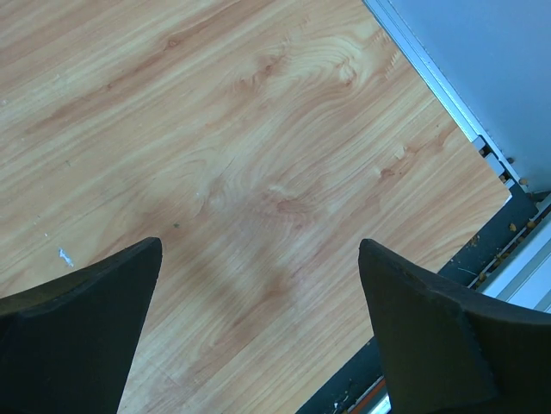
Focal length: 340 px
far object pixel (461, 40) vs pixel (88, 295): Pixel (461, 40)
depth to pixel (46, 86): 9 inches
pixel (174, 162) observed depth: 9 inches
